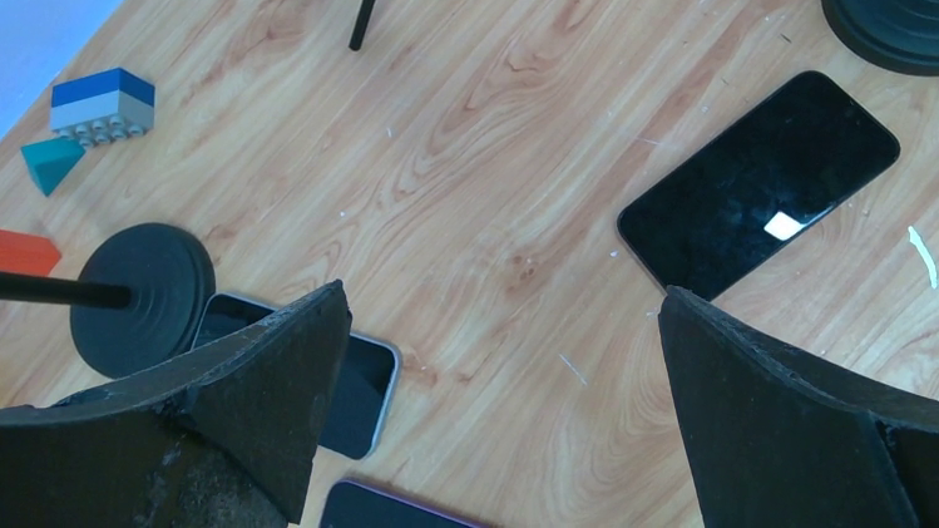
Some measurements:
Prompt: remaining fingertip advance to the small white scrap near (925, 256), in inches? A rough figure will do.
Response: 3 inches

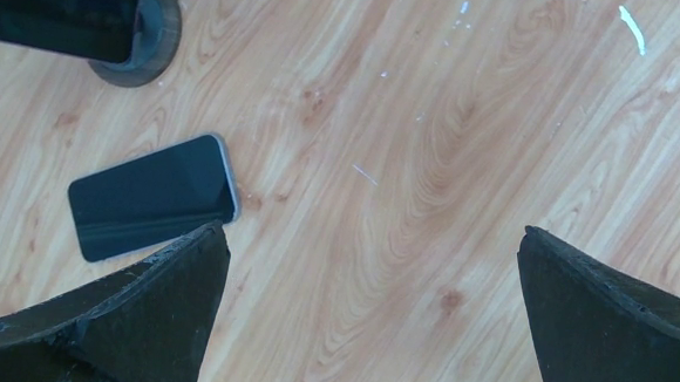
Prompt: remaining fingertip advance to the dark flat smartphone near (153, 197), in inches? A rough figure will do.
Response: 6 inches

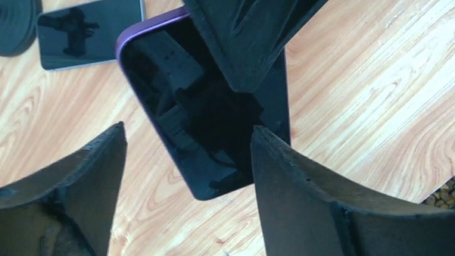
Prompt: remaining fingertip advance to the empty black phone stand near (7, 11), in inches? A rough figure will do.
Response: 10 inches

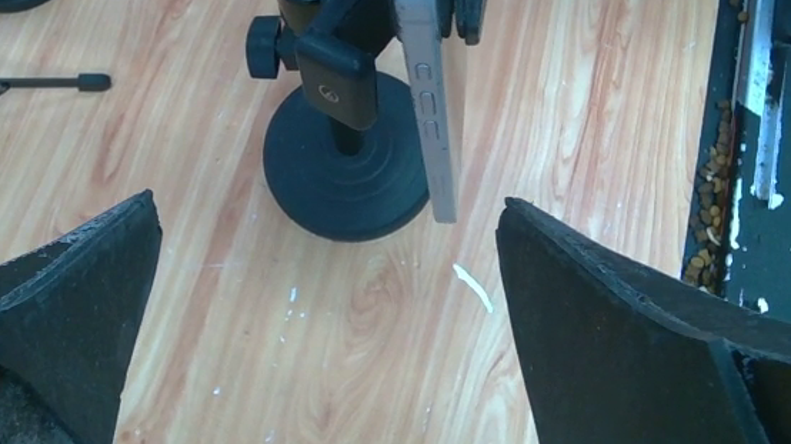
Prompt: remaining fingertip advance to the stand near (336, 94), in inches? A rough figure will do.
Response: 2 inches

